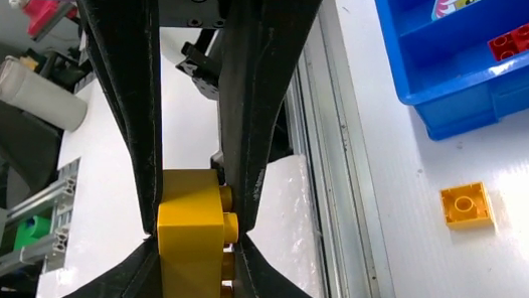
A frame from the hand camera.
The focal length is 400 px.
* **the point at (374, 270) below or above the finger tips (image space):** below
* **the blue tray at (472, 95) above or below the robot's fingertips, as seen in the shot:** above
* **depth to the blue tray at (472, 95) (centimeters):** 30.5
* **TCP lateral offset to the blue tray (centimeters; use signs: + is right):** 20.5
